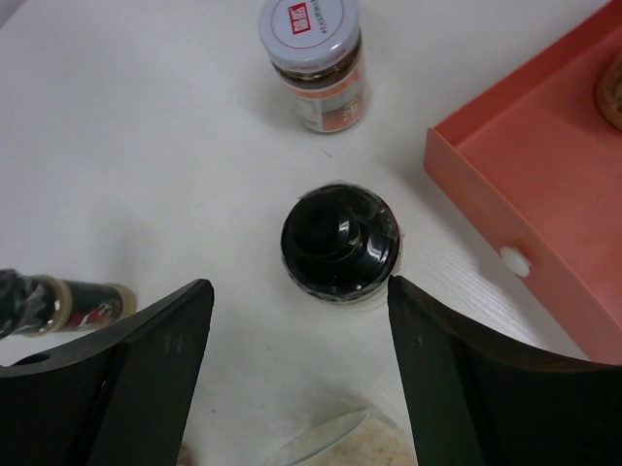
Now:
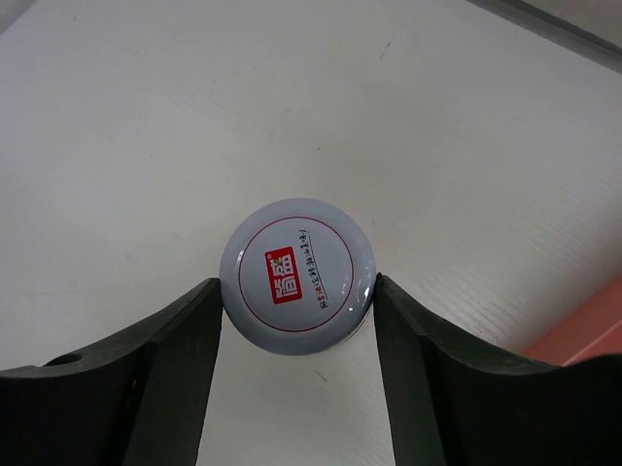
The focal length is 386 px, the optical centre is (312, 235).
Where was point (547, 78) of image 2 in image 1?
out of view
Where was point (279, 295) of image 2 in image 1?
[296, 29]
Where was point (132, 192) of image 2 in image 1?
[194, 40]
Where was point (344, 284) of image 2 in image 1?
[337, 20]
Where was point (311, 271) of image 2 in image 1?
[317, 14]
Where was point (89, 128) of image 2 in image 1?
out of view
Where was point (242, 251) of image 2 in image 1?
[274, 8]
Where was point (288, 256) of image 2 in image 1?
[302, 8]
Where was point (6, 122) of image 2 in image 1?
out of view
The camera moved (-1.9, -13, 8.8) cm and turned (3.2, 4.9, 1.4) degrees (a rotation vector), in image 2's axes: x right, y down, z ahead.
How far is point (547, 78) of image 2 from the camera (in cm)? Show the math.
Same point in image 1: out of view, so can't triangulate
Depth by eye: about 25.1 cm
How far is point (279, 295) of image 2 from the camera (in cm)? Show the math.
Same point in image 1: (296, 29)
Lens distortion: small
Corrected for the turn = (296, 29) rotated by (-3.2, -4.9, -1.4) degrees = (259, 55)
Disparity in y = 55 - 295 = -240 px
Pixels from centre = 55 - 235 = -180 px
Depth = (focal length * move down - pixels from centre * move ahead) / disparity = (386 * (-13) - (-180) * 8.8) / (-240) = (-5018 - (-1584)) / (-240) = -3434 / (-240) = 14.3 cm
